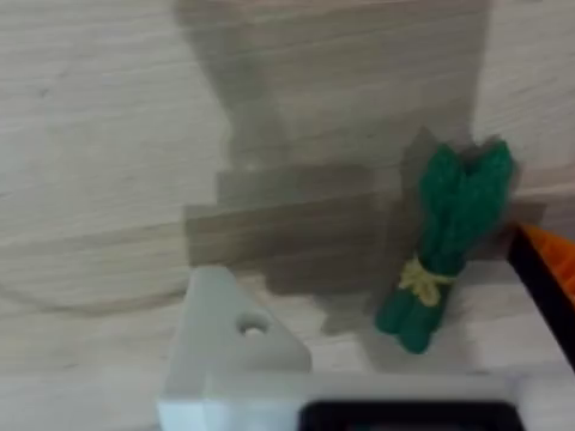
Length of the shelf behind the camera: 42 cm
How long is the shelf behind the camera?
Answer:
The shelf behind the camera is 42 cm long.
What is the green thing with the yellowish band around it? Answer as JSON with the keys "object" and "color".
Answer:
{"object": "toy bunch of leafy vegetables", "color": "dark green"}
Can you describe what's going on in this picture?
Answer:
A dark green toy that looks like a tied bunch of vegetables lies on a pale, wood-grained surface, with soft shadows around it. A white part with a hole in it, probably the gripper's, reaches in from the bottom, and an orange and black piece pokes in from the right edge.
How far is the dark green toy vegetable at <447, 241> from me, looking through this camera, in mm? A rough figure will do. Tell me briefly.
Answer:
167 mm, roughly.
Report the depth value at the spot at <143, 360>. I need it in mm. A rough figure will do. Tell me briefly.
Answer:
Close to 226 mm.
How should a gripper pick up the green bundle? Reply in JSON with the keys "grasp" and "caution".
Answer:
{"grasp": "close gently across the narrow tied middle", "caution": "avoid squeezing too hard or snagging the tie"}
